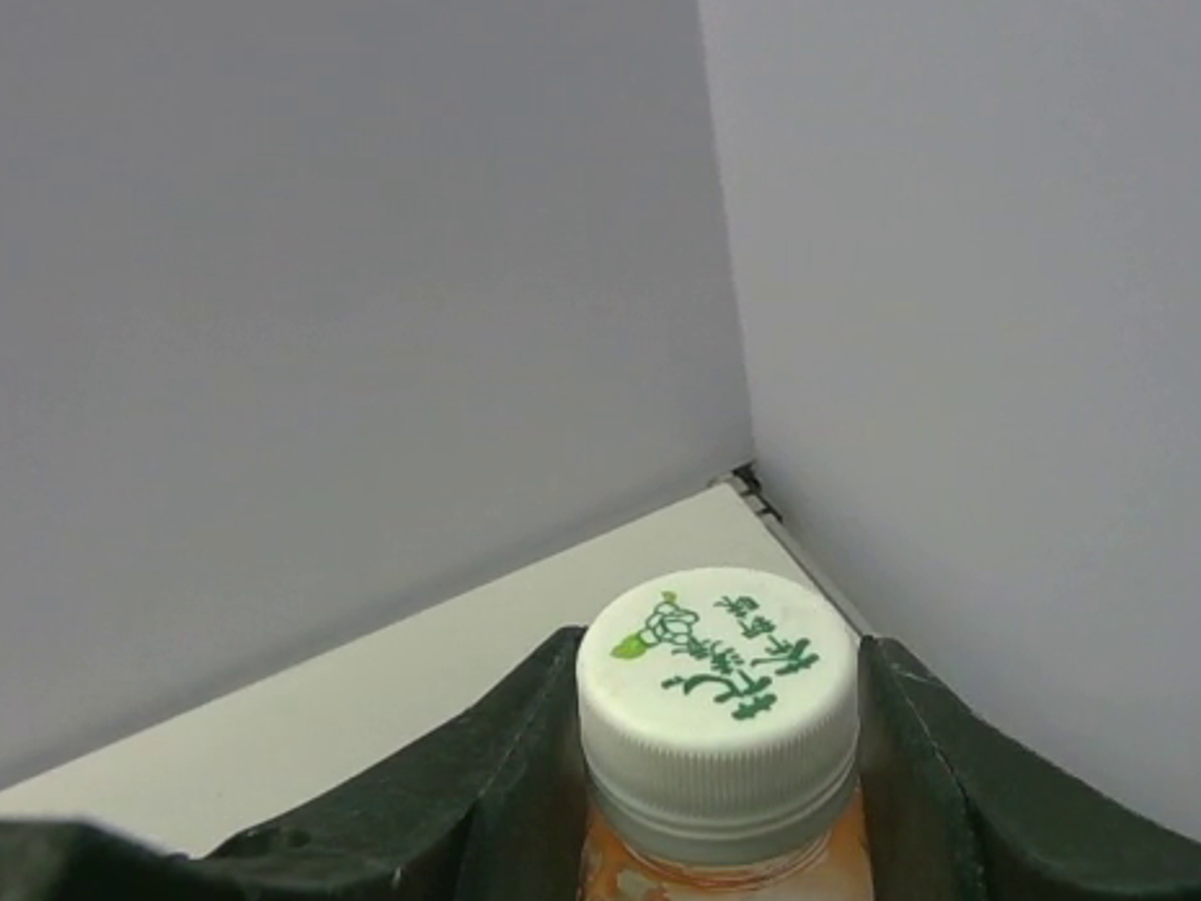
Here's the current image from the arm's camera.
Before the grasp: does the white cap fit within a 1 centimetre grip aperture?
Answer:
No
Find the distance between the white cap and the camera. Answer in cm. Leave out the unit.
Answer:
10.2
